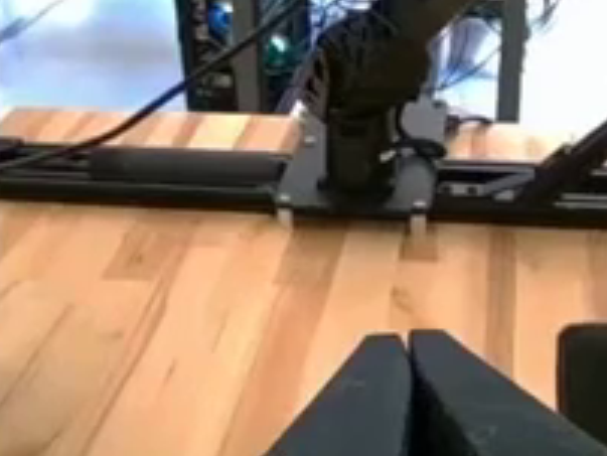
Prompt: Depth to the spot at (116, 400), please. Round it.
Response: Roughly 63 centimeters from the viewpoint.

Prompt: what depth is the spot at (303, 382) at
Round it.
Response: About 64 centimeters from the camera.

Prompt: Guess how far the spot at (300, 161) is from the lens. Round it.
Response: I'd estimate 86 centimeters.

Prompt: Tell me the distance between the camera and the spot at (330, 83). Round it.
Response: The camera is 78 centimeters from the spot at (330, 83).

Prompt: distance camera the spot at (472, 221)
Round it.
Response: Roughly 81 centimeters from the viewpoint.

Prompt: I'm wondering how far the spot at (590, 52) is from the spot at (330, 83). Round it.
Response: That's roughly 254 centimeters.

